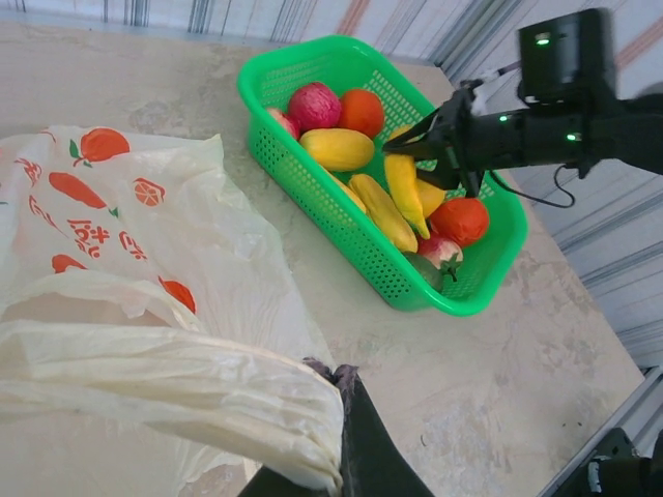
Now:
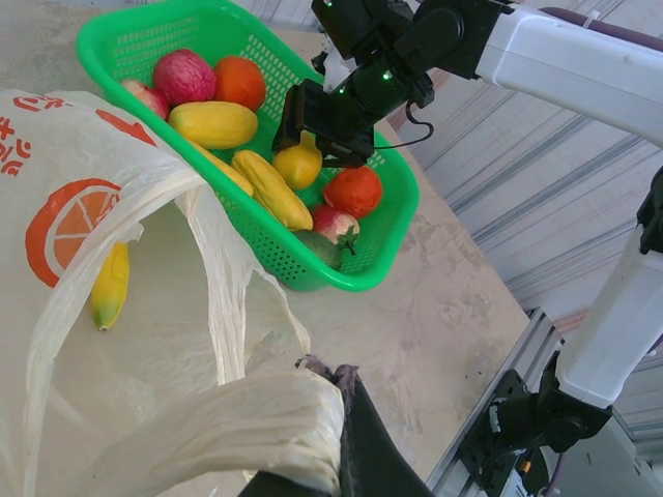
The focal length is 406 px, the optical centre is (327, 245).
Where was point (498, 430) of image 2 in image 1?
[598, 490]
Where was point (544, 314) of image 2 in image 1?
[662, 375]
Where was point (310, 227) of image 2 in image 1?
[415, 250]
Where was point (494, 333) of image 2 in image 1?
[600, 385]
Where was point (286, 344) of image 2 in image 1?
[382, 357]
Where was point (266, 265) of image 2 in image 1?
[371, 281]
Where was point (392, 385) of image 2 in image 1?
[482, 417]
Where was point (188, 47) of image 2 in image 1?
[319, 80]
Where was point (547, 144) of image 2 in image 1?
out of view
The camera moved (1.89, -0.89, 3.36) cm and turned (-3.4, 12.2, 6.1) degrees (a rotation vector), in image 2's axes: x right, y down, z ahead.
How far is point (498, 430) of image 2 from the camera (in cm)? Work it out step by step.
In image 1: (598, 490)
Lens distortion: small
Without the rotation = (598, 490) rotated by (3.4, -12.2, -6.1) degrees = (501, 412)
Disparity in y = 412 - 430 = -18 px
Pixels from centre = 412 - 245 = 167 px
Depth = (focal length * move down - pixels from centre * move ahead) / disparity = (406 * (-0.89) - 167 * 3.36) / (-18) = (-361.34 - 561.12) / (-18) = -922.46 / (-18) = 51.2 cm
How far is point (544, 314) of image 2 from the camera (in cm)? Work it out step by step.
In image 1: (662, 375)
Lens distortion: small
Without the rotation = (662, 375) rotated by (3.4, -12.2, -6.1) degrees = (542, 307)
Disparity in y = 307 - 314 = -7 px, too small to triangulate
Depth by eye ≈ 77.6 cm
